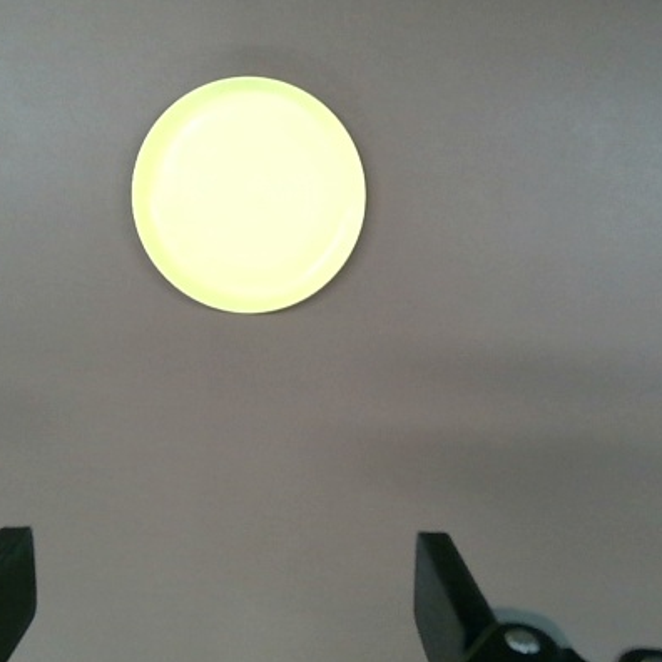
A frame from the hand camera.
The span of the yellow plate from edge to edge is 18.7 centimeters.
